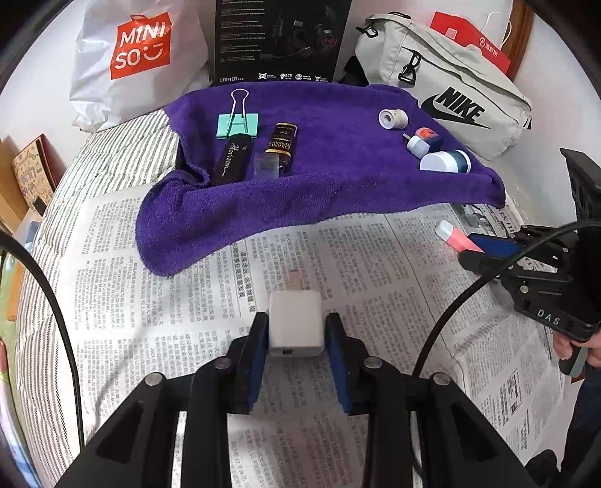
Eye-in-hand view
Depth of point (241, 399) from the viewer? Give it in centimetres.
Point (241, 399) has a depth from the camera of 6.4 cm.
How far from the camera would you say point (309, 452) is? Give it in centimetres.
Measured from the camera, point (309, 452) is 8.7 cm away.
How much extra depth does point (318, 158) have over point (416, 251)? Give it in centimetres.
Along the viewing axis, point (318, 158) lies beyond point (416, 251) by 3.3 cm.
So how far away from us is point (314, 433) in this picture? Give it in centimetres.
The estimated depth of point (314, 433) from the camera is 9.4 cm.
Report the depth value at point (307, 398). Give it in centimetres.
Point (307, 398) appears at a camera distance of 10.4 cm.
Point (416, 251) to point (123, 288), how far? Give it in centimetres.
The distance of point (416, 251) from point (123, 288) is about 21.6 cm.
